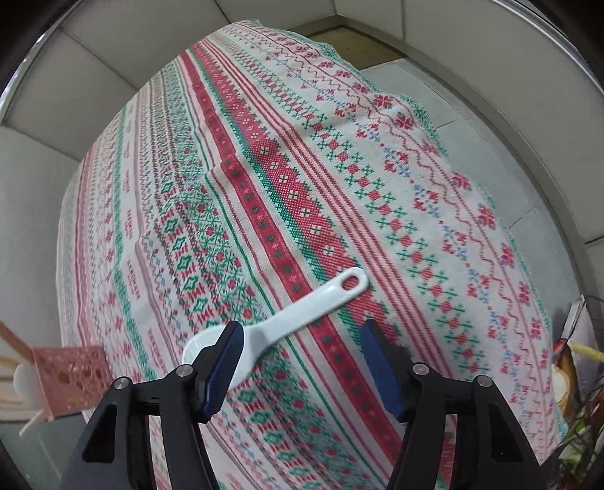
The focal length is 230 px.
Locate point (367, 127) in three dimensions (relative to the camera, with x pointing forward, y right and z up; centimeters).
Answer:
(13.6, 4.4, 9.5)

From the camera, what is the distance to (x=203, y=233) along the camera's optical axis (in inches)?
6.26

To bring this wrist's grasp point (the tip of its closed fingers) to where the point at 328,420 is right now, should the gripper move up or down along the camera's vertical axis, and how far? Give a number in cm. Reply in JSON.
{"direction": "down", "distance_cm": 6.0}

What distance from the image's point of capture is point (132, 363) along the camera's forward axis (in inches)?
6.55

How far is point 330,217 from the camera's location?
13.6 cm

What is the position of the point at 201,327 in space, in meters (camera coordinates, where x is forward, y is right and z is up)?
(0.151, -0.073, -0.045)

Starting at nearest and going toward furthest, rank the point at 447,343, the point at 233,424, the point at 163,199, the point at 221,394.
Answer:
1. the point at 221,394
2. the point at 447,343
3. the point at 233,424
4. the point at 163,199

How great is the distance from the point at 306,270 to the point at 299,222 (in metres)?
0.030

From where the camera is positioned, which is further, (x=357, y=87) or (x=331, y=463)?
(x=357, y=87)

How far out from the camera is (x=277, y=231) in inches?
5.71

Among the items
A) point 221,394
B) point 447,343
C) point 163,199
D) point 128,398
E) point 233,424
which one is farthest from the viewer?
point 163,199

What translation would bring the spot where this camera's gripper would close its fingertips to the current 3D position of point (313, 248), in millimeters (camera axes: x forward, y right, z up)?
(9, 5, 46)

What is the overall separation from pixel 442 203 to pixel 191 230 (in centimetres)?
17.6

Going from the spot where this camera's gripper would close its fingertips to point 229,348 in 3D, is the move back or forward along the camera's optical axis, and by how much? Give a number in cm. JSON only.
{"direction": "back", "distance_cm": 3.2}

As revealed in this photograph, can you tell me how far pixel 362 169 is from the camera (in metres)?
0.136

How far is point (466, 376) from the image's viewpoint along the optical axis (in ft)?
0.340

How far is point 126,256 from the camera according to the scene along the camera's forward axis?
18.2 centimetres

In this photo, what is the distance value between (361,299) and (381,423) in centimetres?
8.1

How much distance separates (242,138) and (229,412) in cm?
21.3

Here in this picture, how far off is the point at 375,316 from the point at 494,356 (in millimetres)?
87

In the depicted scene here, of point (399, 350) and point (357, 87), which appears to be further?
point (357, 87)

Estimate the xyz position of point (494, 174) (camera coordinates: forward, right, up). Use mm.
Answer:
(386, 458, 219)

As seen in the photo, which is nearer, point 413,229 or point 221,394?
point 221,394

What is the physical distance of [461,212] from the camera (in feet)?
0.377

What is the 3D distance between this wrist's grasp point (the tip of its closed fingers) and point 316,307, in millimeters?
14

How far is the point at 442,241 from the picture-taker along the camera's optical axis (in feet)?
0.385

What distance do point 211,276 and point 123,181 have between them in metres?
0.216
